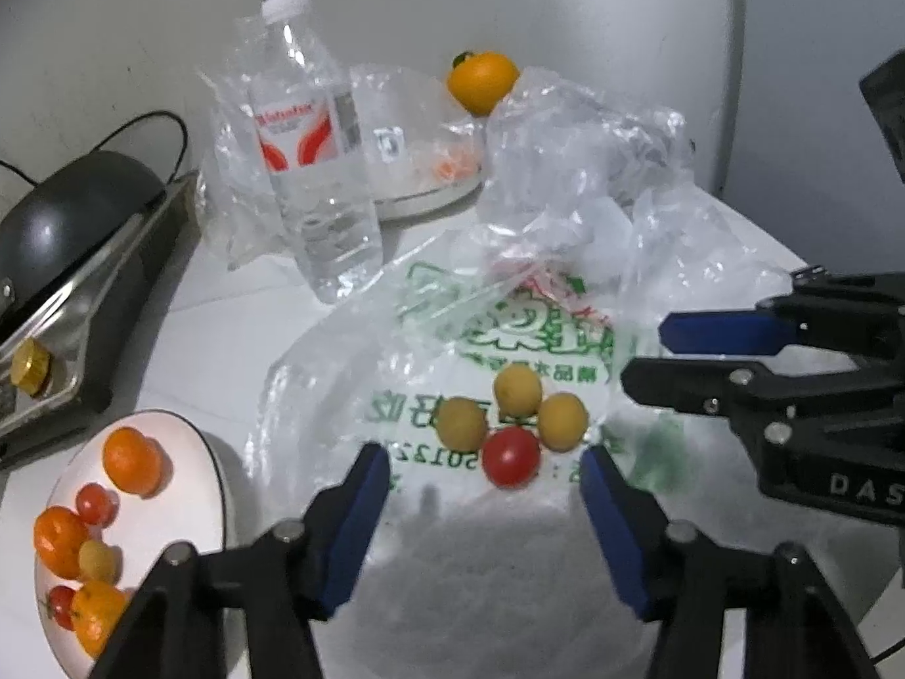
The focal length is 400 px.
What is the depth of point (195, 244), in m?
0.418
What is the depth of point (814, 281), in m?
0.126
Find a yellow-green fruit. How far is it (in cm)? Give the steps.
Position in the image: (563, 415)
Edge pixels: (562, 393), (562, 451)
Apparent span = 451 − 393 = 58 px
Actual span ≈ 2.8 cm
Depth = focal length × actual span ÷ apparent span = 400 × 2.8 ÷ 58 = 19.3 cm
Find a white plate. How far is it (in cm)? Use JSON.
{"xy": [187, 507], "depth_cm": 16.4}
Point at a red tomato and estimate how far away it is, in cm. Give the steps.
Position in the image: (508, 451)
Edge pixels: (510, 426), (510, 487)
Apparent span = 487 − 426 = 61 px
Actual span ≈ 2.7 cm
Depth = focal length × actual span ÷ apparent span = 400 × 2.7 ÷ 61 = 17.7 cm
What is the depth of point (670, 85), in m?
0.577
